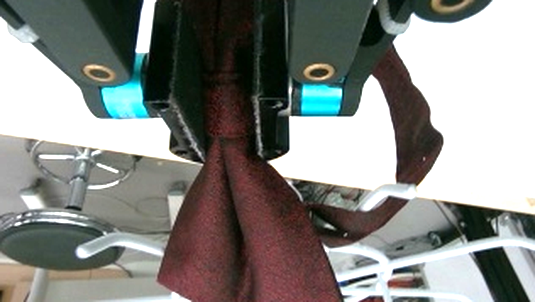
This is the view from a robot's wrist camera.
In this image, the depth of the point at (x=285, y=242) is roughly 3.8 inches.
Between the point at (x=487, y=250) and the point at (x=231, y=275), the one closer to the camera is the point at (x=231, y=275).
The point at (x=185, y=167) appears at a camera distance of 61.5 inches.
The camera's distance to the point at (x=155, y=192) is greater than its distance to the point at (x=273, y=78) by 63.9 inches.
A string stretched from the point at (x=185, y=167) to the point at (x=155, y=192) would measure 9.9 inches.
